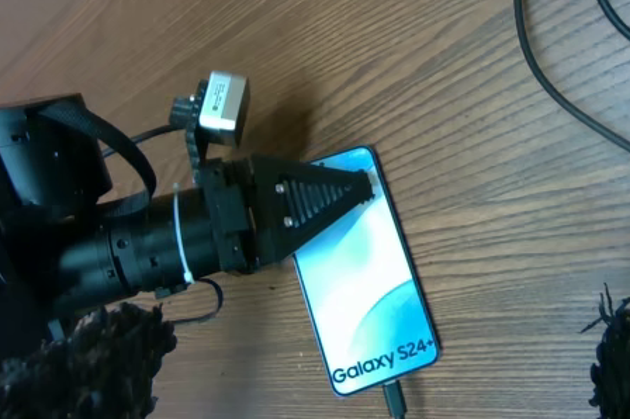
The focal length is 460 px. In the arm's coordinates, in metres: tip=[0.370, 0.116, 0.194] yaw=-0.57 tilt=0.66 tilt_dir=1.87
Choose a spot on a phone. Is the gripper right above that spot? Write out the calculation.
Phone: at (376, 335)
Spot straight below the gripper: (561, 217)
Error right in the image ≈ -0.124 m
Error up in the image ≈ -0.094 m
Image right, in the arm's axes = (cos(yaw), sin(yaw)) = (cos(-0.57), sin(-0.57)) = (0.842, -0.540)
Image up, in the arm's axes = (-sin(yaw), cos(yaw)) = (0.540, 0.842)
Move = error right × image right + error up × image up = -0.124 × (0.842, -0.540) + (-0.094) × (0.540, 0.842) = (-0.155, -0.012) m
New position = tip + move = (0.370, 0.116) + (-0.155, -0.012) = (0.215, 0.104) m
Length of the move = √((-0.155)² + (-0.012)²) = 0.155 m
Lined up (within 0.02 m)? 0.155 ≥ 0.02, so no
